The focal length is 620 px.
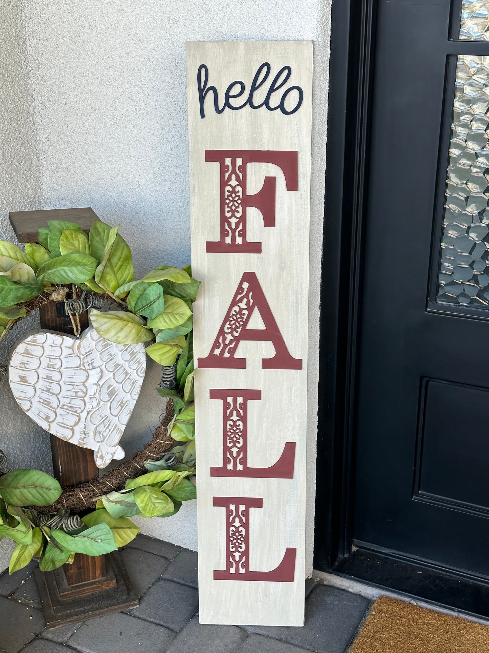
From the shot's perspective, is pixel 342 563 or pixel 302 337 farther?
pixel 342 563

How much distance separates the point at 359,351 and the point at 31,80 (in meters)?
1.18

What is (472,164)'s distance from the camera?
59.5 inches

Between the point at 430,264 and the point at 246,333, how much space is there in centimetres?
51

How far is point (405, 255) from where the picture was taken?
1.64m

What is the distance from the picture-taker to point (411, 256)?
163 cm

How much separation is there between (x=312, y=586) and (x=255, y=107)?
4.59 feet

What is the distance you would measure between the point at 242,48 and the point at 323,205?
0.42 metres

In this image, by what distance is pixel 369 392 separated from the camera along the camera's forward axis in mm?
1805

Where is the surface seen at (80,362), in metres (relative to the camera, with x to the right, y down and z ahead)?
(-0.42, 0.09, 1.59)

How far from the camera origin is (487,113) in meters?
1.46

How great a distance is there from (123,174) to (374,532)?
131 centimetres

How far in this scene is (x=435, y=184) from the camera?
155 centimetres

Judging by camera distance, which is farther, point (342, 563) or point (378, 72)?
point (342, 563)

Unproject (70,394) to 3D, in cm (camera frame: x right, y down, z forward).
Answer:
(-45, 18, 162)

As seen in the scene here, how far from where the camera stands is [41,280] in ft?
4.76

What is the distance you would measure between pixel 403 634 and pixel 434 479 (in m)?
0.43

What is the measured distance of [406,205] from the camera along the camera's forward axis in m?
1.59

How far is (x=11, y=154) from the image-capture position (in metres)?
1.73

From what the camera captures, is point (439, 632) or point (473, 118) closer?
point (473, 118)

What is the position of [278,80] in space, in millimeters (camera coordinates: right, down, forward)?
(76, -561, 1420)
